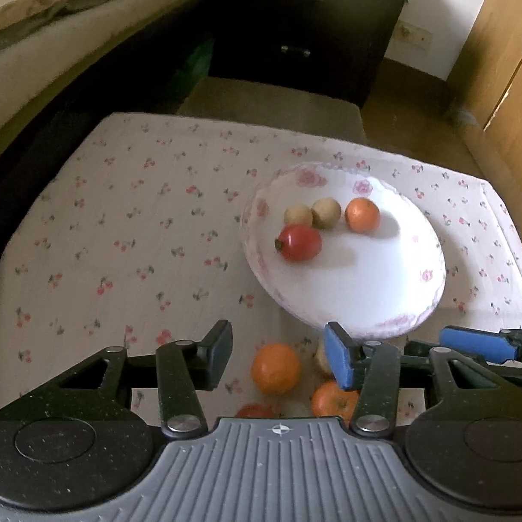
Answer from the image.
What width must the gripper clear to close on the small red tomato near (298,242)?
a. 3.9 centimeters
b. 5.5 centimeters
c. 2.8 centimeters
=> a
Which of the orange near (275,372) and the plate is the camera farther from?
a. the plate
b. the orange
=> a
